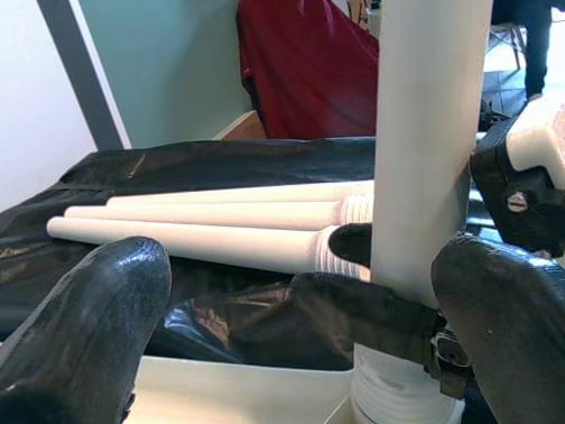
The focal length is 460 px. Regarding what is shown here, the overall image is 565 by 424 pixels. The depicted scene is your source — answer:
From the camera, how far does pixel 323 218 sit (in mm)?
383

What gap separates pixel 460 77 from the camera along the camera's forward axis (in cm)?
16.8

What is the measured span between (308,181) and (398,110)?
0.359 m

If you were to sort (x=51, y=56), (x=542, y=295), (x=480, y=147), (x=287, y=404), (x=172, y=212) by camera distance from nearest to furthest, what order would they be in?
1. (x=542, y=295)
2. (x=480, y=147)
3. (x=287, y=404)
4. (x=172, y=212)
5. (x=51, y=56)

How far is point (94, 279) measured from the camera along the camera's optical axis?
0.074 metres

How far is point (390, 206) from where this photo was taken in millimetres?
191

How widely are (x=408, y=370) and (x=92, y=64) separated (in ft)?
2.920

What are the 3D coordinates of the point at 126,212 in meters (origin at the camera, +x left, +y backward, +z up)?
(0.176, -0.508, -0.001)

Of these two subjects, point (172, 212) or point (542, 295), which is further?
point (172, 212)

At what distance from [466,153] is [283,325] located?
18.6cm

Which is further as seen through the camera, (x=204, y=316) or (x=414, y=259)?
(x=204, y=316)

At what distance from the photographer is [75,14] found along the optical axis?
2.809 ft

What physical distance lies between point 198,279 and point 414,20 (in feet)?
0.966

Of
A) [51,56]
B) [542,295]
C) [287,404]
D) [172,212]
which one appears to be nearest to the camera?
[542,295]

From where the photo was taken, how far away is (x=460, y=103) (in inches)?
6.72

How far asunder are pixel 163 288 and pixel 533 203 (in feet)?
0.438

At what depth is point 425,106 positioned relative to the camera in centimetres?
17.3

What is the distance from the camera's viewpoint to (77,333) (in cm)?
6.5

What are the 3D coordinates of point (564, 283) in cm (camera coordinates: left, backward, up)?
(-4.4, -7.1, -1.1)

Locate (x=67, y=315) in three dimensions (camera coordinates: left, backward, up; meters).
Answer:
(0.032, -0.066, -0.015)

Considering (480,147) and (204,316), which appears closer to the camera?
(480,147)

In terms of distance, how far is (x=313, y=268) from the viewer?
1.144 ft

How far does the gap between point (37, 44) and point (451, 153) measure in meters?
0.848
